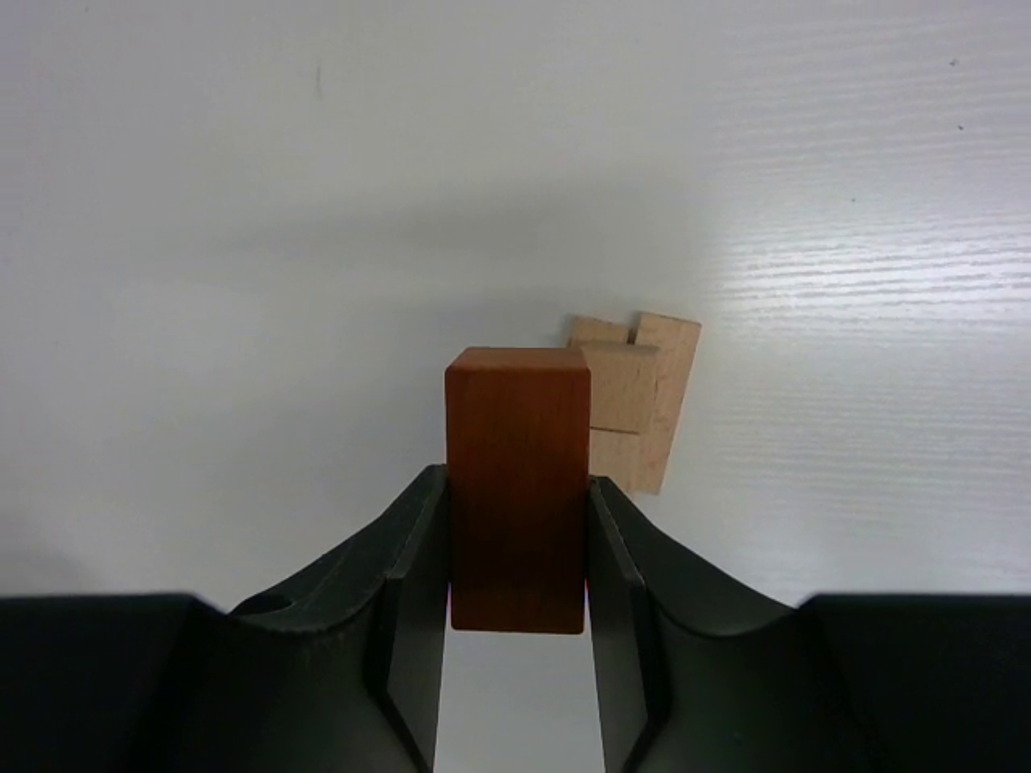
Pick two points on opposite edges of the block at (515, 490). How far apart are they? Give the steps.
Physical size ≈ 2.8 cm
Endpoints: (450, 490), (587, 490)
Size in pixels = 587 - 450 = 137 px
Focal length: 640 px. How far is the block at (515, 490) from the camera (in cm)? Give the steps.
Depth = focal length * physical size / size in pixels = 640 * 2.8 / 137 = 13.1 cm
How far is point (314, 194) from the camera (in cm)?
29.8
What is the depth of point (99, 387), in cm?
34.9
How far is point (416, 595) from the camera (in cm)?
9.5
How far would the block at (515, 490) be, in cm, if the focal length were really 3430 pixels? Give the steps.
Depth = focal length * physical size / size in pixels = 3430 * 2.8 / 137 = 70.1 cm
